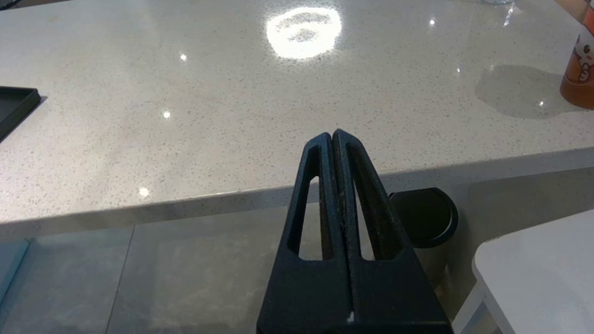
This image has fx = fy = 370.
**Question:** is the liner at (427, 217) nearer to camera compared to the white table at (576, 289)
**Answer:** no

**Question:** Identify whichever of the point at (24, 27) and the point at (232, 172) lies farther from the camera.
**Answer:** the point at (24, 27)

**Question:** If I'm looking through this camera, how far away is the point at (438, 67)?
**Answer:** 49.0 cm

**Question:** how far away is the white table at (576, 289) from the point at (438, 67)
**Answer:** 30.7 cm

**Question:** What's the depth to the point at (127, 63)?
**Answer:** 58.7 cm

**Question:** How far off is the liner at (427, 217) from the point at (24, 27)?
**Answer:** 98.4 cm

**Question:** Are the camera and the point at (296, 70) separated by more than 30 cm?
**Answer:** yes

**Question:** Judging from the image, how far is the point at (296, 70) from the point at (232, 172)?
**Answer:** 19.5 cm

